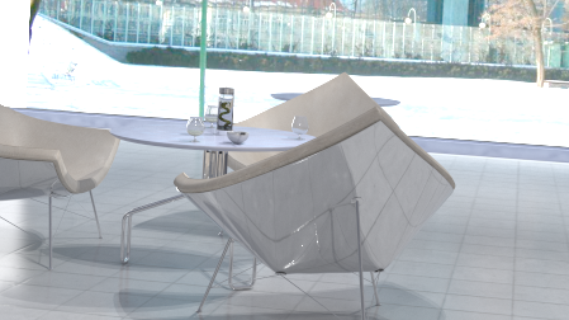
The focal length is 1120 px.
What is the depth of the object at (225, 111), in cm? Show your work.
Opposite edges: (227, 86), (225, 131)
Physical size ≈ 17.4 cm
Apparent size = √((227 - 225)² + (131 - 86)²) = 45 px
Depth = focal length · physical size / apparent size = 1120 · 17.4 / 45 = 433.1 cm
